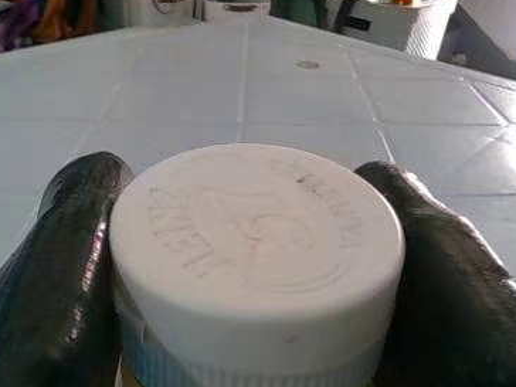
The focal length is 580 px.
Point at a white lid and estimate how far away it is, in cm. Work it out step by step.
Position in the image: (258, 254)
Opposite edges: (119, 287), (394, 287)
Span in pixels = 394 - 119 = 275 px
Physical span ~ 3.1 cm
Depth = focal length * physical span / span in pixels = 580 * 3.1 / 275 = 6.5 cm
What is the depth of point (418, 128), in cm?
44.7
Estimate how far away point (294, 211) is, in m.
0.074
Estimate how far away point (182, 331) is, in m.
0.062
